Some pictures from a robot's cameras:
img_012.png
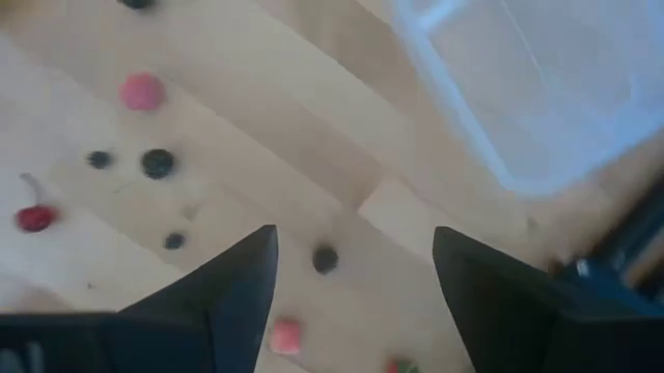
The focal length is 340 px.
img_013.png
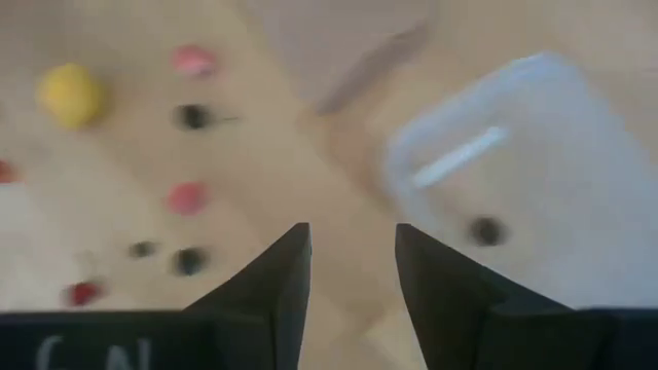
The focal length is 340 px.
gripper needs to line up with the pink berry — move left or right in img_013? Left.
